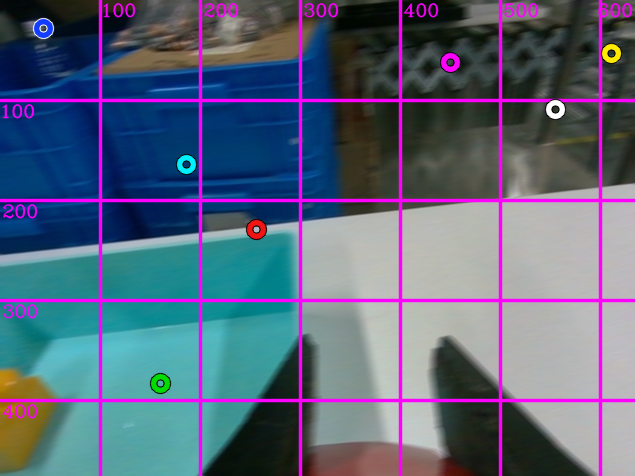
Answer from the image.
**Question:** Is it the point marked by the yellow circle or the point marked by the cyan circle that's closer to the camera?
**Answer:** the point marked by the cyan circle

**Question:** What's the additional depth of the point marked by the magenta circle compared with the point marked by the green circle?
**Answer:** 38.9 in

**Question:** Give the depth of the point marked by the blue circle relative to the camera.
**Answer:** 31.6 in

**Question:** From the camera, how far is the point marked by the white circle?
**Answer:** 47.8 in

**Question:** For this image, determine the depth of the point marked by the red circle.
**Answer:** 22.5 in

